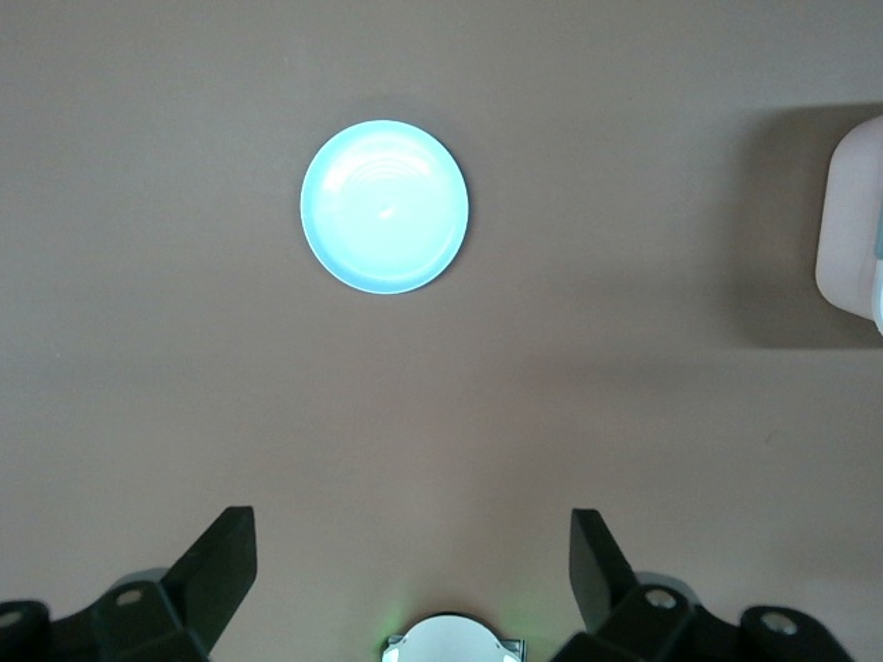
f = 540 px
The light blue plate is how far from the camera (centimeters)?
Approximately 59.4 centimetres.

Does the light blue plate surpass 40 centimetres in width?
No.

